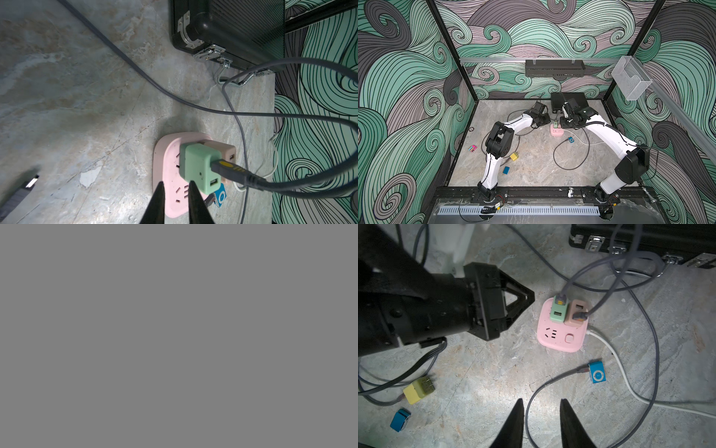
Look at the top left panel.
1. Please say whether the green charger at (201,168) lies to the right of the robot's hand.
yes
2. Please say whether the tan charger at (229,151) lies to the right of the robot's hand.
yes
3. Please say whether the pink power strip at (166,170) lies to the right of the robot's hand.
no
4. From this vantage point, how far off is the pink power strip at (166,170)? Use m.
Around 0.151 m.
